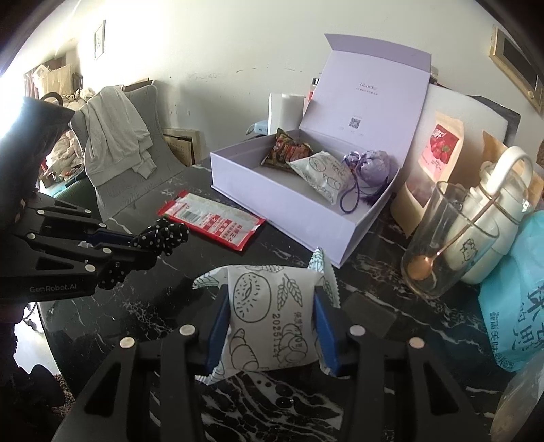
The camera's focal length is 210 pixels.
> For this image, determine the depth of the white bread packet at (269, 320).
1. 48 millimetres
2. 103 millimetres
2
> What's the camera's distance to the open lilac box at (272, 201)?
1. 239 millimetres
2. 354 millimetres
1
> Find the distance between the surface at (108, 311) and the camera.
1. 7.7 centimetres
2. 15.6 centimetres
2
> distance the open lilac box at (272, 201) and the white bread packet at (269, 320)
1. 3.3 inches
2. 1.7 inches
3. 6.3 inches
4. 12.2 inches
3
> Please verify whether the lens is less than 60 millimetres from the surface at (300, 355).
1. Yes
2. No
2
